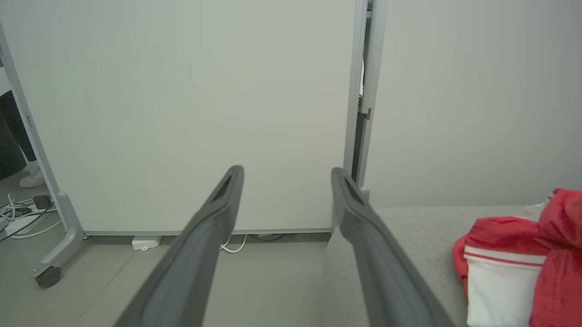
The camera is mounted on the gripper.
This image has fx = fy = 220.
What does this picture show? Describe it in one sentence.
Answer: Two grey gripper fingers point toward large white panels on a metal frame, with red and white fabric on a grey surface at the right and some cables on the floor.
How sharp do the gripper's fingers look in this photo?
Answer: They look blurry and out of focus.
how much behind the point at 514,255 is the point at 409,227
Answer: Approximately 0.143 m.
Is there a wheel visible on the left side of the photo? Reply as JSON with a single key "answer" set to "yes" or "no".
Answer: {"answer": "yes"}
